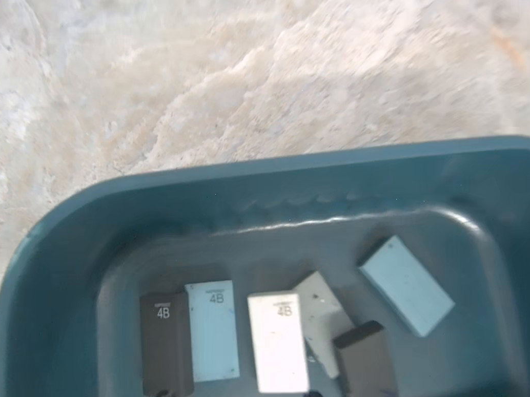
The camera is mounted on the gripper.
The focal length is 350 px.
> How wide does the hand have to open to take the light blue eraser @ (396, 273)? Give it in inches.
1.0in, roughly.
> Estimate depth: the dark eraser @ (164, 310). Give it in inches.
It's roughly 6.5in from the lens.
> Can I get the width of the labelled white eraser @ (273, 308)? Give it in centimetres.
About 2.4cm across.
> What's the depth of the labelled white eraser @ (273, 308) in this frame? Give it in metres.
Maybe 0.166m.
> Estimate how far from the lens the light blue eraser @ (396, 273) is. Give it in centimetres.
About 17.9cm.
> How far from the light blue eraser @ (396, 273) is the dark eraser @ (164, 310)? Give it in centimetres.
The distance is about 11.9cm.
